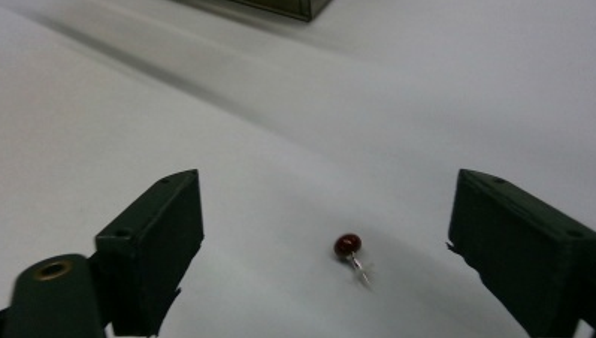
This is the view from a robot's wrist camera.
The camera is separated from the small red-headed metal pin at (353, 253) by 13.1 cm.
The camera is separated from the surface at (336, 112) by 17.5 cm.
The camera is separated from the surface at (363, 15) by 21.6 cm.
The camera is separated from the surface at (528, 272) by 6.9 cm.
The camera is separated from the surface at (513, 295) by 7.5 cm.
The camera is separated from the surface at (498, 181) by 8.3 cm.
